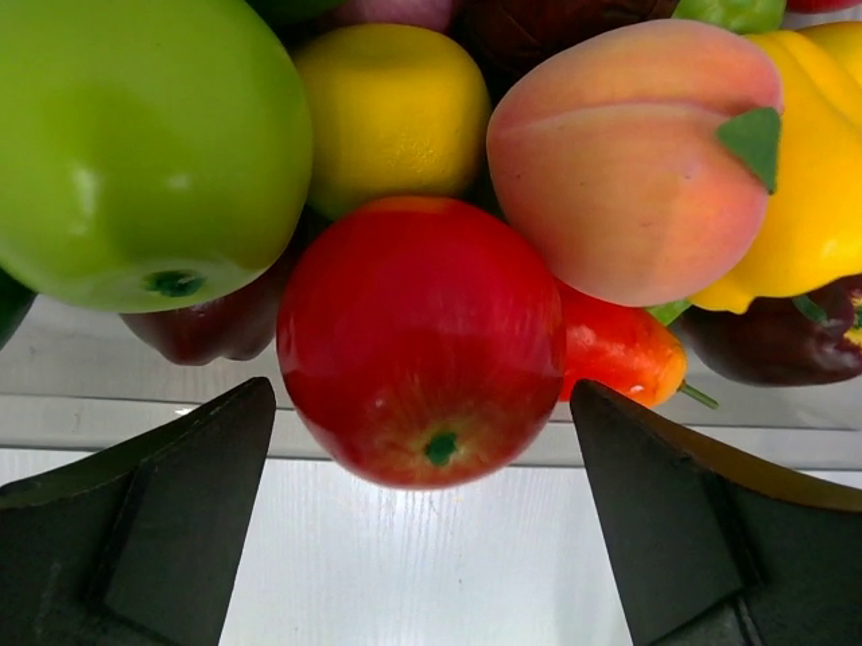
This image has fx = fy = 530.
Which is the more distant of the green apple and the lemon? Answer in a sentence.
The lemon is the farther one.
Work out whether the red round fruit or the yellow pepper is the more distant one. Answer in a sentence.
The farther one is the yellow pepper.
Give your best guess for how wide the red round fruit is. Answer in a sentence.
I'd estimate 7.2 cm.
